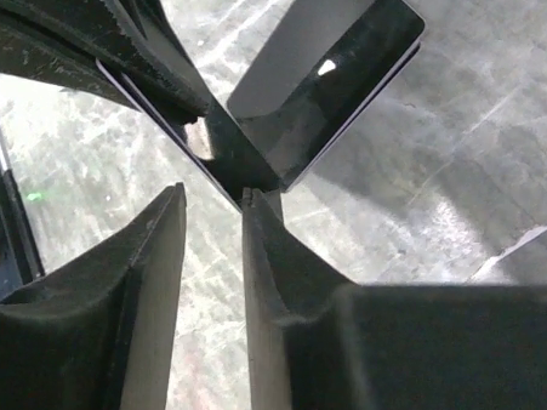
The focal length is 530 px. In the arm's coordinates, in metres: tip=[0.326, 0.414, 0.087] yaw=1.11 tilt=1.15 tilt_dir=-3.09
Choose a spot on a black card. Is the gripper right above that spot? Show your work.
Black card: at (326, 51)
Going straight down, the gripper lands at: (360, 188)
Error right in the image ≈ -0.011 m
Error up in the image ≈ 0.052 m
Image right, in the arm's axes = (cos(yaw), sin(yaw)) = (cos(1.11), sin(1.11)) = (0.445, 0.896)
Image up, in the arm's axes = (-sin(yaw), cos(yaw)) = (-0.896, 0.445)
Move = error right × image right + error up × image up = -0.011 × (0.445, 0.896) + 0.052 × (-0.896, 0.445) = (-0.051, 0.013) m
Target = tip + move = (0.326, 0.414) + (-0.051, 0.013) = (0.275, 0.427) m
Distance to move = √((-0.051)² + 0.013²) = 0.053 m
Lined up (within 0.02 m)? 0.053 ≥ 0.02, so no
